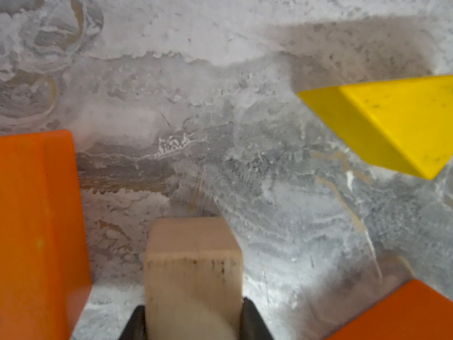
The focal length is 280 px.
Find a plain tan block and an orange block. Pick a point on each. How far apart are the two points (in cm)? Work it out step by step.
Plain tan block: pixel (193, 255), depth ≈ 7.8 cm
Orange block: pixel (6, 188), depth ≈ 7.4 cm
Difference across the image ≈ 5.2 cm
Depth difference = 7.8 − 7.4 = 0.4 cm
Distance = √(difference across the image² + depth difference²) = √(5.2² + 0.4²) = 5.2 cm
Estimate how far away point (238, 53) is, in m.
0.101
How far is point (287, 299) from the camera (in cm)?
11.6
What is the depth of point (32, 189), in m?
0.074
